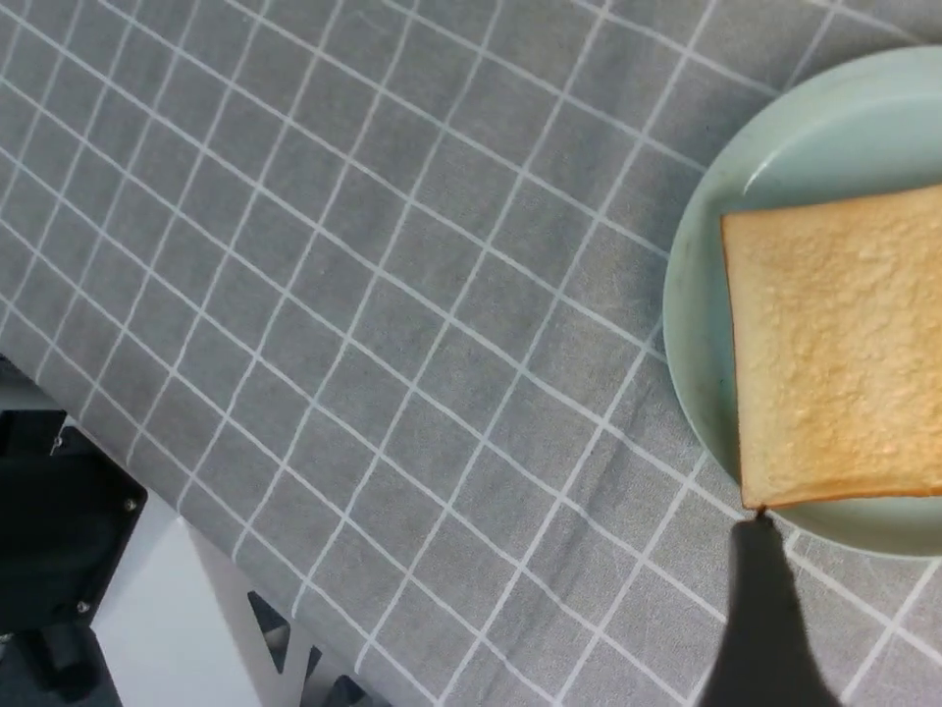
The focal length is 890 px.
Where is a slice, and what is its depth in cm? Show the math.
Pixel: (906, 376)
Endpoints: (875, 196), (917, 495)
Size in the image = √((917 − 875)² + (495 − 196)²) = 302 px
Real size ≈ 10.6 cm
Distance = focal length × real size ÷ size in the image = 890 × 10.6 ÷ 302 = 31.2 cm
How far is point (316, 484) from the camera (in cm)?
46.7
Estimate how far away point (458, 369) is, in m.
0.433
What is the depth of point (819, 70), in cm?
36.4
